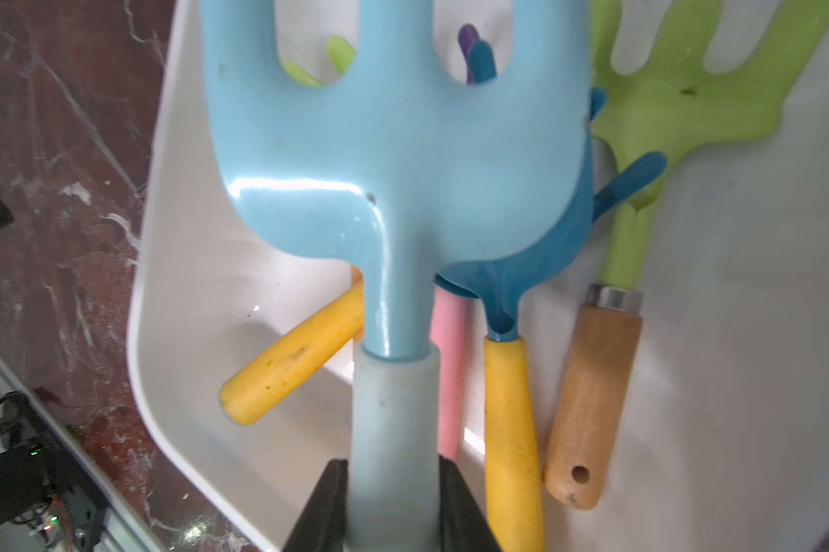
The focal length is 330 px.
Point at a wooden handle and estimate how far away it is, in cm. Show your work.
Position in the image: (605, 339)
Endpoints: (566, 504), (612, 310)
Size in pixels = √((612 - 566)² + (504 - 310)²) = 199 px
Physical size ≈ 7.8 cm
Depth = focal length × physical size / size in pixels = 330 × 7.8 / 199 = 12.9 cm
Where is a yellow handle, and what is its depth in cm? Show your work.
Position in the image: (513, 471)
Endpoints: (485, 459), (537, 455)
Size in pixels = √((537 - 485)² + (459 - 455)²) = 52 px
Physical size ≈ 2.1 cm
Depth = focal length × physical size / size in pixels = 330 × 2.1 / 52 = 13.3 cm
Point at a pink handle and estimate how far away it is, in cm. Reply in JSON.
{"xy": [450, 313], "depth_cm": 15.8}
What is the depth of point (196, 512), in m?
0.28
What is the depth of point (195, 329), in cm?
20.2
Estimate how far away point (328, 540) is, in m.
0.07
